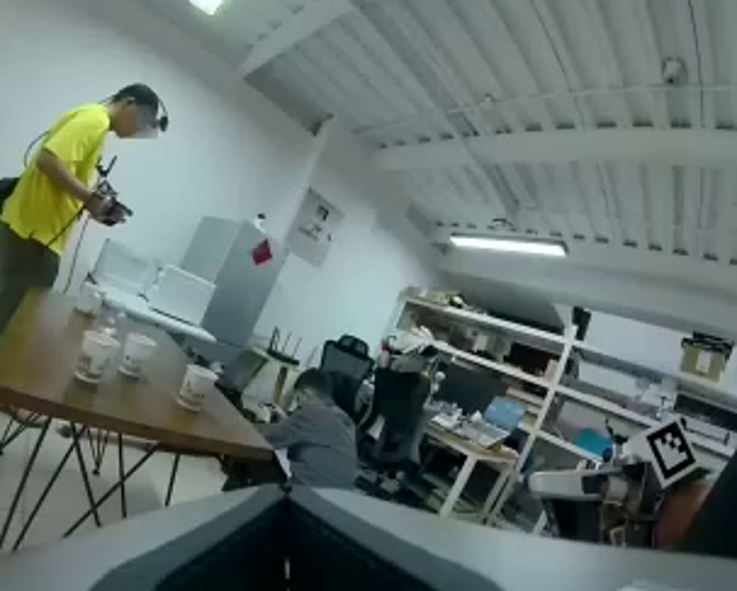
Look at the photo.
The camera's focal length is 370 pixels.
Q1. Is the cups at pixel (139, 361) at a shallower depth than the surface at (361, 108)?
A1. yes

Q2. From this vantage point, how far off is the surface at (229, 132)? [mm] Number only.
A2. 2698

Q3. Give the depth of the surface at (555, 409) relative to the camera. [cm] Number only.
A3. 334

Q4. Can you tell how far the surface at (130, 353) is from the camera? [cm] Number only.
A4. 72

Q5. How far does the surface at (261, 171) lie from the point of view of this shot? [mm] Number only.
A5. 2958

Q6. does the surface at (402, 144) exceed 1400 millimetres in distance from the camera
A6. yes

